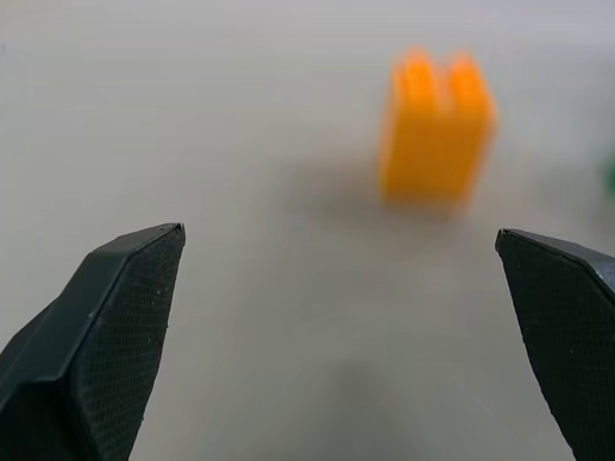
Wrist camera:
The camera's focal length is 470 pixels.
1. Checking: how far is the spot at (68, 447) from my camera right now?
62 mm
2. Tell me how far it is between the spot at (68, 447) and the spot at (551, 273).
79 mm
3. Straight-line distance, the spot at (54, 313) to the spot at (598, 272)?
79 mm
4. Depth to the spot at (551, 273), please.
81 mm
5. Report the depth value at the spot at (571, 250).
80 mm
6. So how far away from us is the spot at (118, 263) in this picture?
72 mm
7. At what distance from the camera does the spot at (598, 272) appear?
71 mm
